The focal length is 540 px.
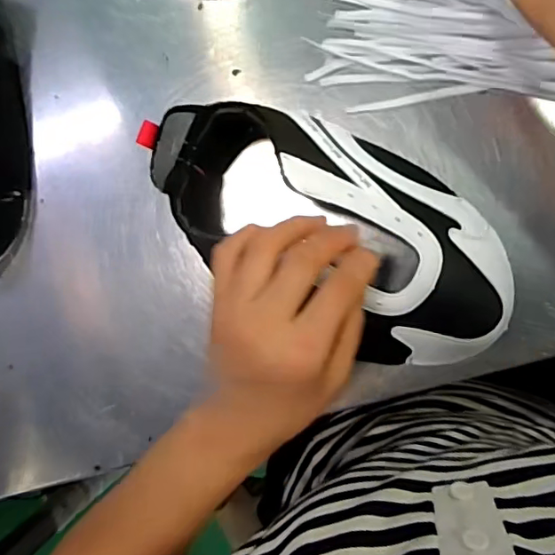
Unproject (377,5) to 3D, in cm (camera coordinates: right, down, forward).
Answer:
(7.4, -20.1, 40.0)

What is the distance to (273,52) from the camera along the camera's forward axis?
418 millimetres

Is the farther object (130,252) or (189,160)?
(130,252)

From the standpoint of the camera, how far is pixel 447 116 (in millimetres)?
403

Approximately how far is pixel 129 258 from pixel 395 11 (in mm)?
283

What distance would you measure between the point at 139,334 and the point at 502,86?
0.341 metres

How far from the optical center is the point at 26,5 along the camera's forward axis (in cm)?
45.9

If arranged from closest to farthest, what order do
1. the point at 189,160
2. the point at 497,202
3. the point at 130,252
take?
the point at 189,160 < the point at 497,202 < the point at 130,252

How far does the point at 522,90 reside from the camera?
39.0 centimetres

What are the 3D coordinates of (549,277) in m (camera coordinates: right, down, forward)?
(0.202, 0.000, 0.403)

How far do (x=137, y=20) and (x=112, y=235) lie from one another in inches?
6.84

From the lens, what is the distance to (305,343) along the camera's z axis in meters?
0.268

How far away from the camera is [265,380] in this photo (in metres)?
0.276

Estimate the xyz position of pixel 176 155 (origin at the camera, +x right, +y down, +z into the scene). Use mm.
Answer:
(-66, -79, 355)

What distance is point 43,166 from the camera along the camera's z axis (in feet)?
1.469

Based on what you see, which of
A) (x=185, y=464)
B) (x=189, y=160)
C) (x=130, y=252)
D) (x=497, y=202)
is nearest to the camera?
(x=185, y=464)

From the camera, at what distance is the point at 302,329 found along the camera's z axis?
270 millimetres

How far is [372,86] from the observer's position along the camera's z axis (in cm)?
40.5

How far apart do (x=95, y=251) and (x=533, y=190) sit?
1.143 ft

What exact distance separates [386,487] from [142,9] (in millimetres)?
393

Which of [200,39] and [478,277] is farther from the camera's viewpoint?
[200,39]

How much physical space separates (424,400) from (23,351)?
0.350m
